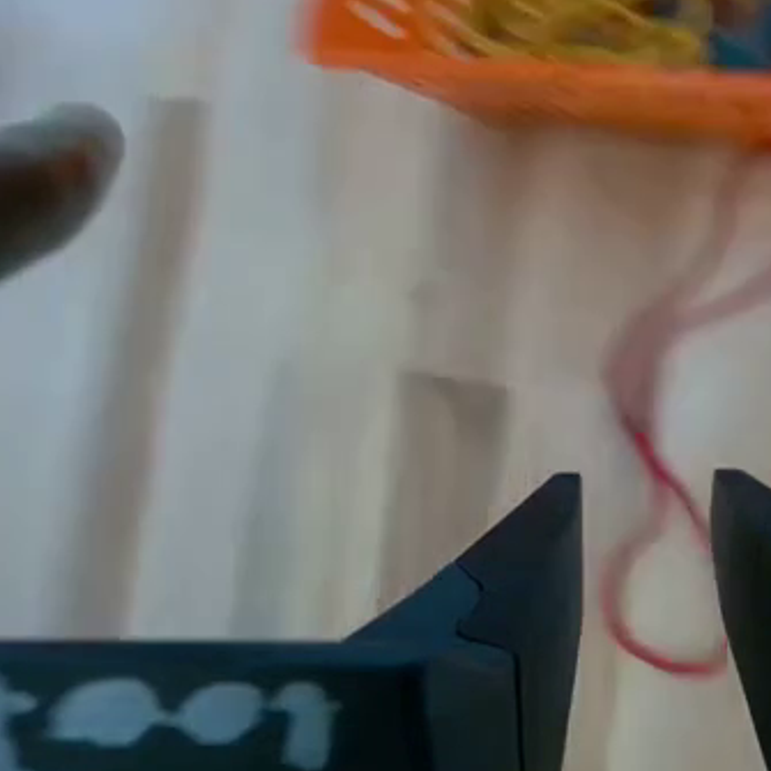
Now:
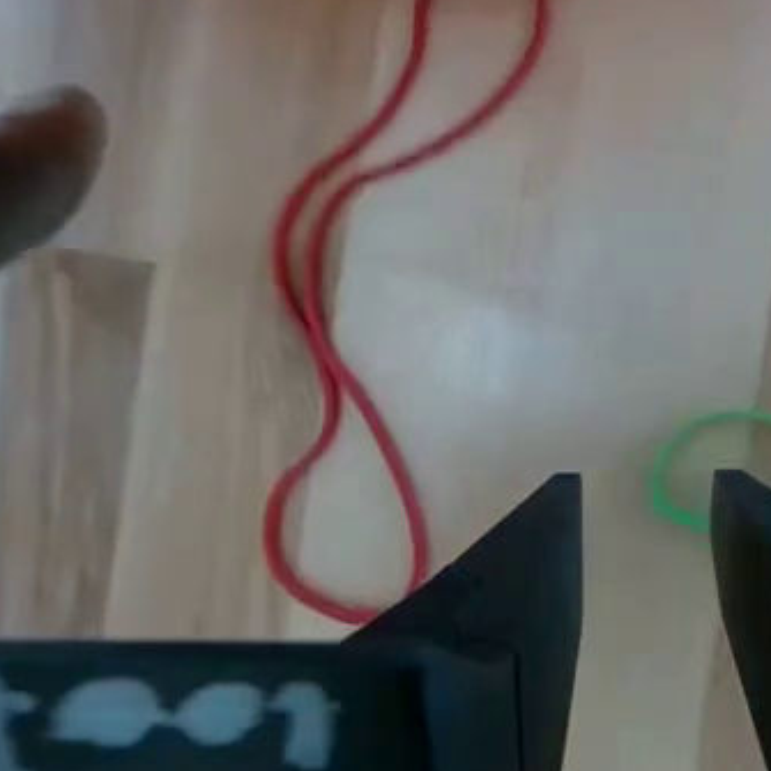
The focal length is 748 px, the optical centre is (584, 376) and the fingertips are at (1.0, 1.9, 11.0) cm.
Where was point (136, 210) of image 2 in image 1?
[499, 350]
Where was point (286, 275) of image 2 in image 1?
[619, 398]
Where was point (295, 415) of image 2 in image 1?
[627, 507]
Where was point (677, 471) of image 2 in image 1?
out of view
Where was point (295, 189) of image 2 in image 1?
[625, 331]
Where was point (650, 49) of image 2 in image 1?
out of view
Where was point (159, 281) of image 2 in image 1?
[516, 404]
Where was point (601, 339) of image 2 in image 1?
out of view
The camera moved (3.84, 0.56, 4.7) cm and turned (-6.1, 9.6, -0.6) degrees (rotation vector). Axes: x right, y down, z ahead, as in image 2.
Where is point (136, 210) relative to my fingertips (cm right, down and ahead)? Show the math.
Same point in image 1: (499, 350)
Lens distortion: small
Corrected for the turn = (499, 350) rotated by (6.1, -9.6, 0.6) degrees = (367, 266)
Shift in x = 367 - 136 = 231 px
Pixels from centre = 367 - 584 = -217 px
Depth = (focal length * move right - pixels from centre * move ahead) / shift = (748 * 3.84 - (-217) * 4.7) / 231 = (2872.32 - (-1019.9)) / 231 = 3892.22 / 231 = 16.8 cm
Right of the camera ~ -10.2 cm
Down from the camera ~ -3.8 cm
From the fingertips = (right, down, depth) - fingertips = (-10.2, -3.8, 16.8) - (1.0, 1.9, 11.0) = (-11.2, -5.7, 5.8) cm
Between the fingers? no
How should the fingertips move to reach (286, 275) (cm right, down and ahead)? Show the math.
Same point in image 1: (619, 398)
Lens distortion: small
Corrected for the turn = (619, 398) rotated by (6.1, -9.6, 0.6) degrees = (493, 318)
Shift in x = 493 - 286 = 207 px
Pixels from centre = 493 - 584 = -91 px
Depth = (focal length * move right - pixels from centre * move ahead) / shift = (748 * 3.84 - (-91) * 4.7) / 207 = (2872.32 - (-427.7)) / 207 = 3300.02 / 207 = 15.9 cm
Right of the camera = (x - centre x) * depth / focal length = (286 - 584) * 15.9 / 748 = -6.3 cm
Down from the camera = (y - centre y) * depth / focal length = (275 - 376) * 15.9 / 748 = -2.1 cm
From the fingertips = (right, down, depth) - fingertips = (-6.3, -2.1, 15.9) - (1.0, 1.9, 11.0) = (-7.3, -4.0, 4.9) cm
Between the fingers? no
